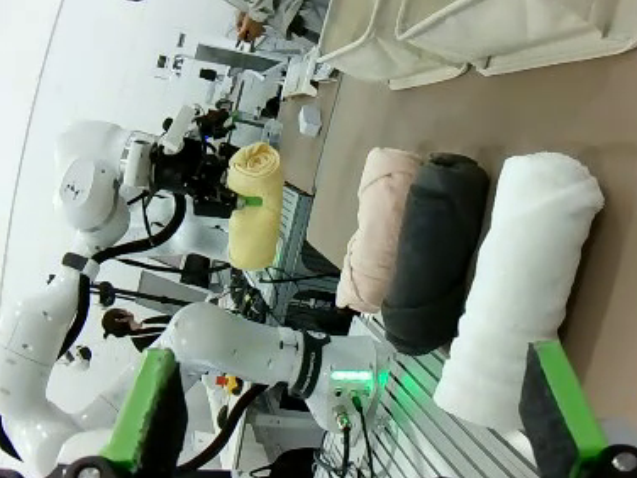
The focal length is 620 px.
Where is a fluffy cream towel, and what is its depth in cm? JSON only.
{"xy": [388, 177], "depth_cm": 76.5}
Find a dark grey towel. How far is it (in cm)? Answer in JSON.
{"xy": [449, 194], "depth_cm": 60.0}
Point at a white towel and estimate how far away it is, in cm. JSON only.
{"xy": [551, 199], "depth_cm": 42.8}
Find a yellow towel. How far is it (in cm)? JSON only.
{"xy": [256, 165], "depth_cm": 90.5}
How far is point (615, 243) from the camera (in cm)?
44.2
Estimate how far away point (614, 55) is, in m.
0.481
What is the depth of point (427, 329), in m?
0.611
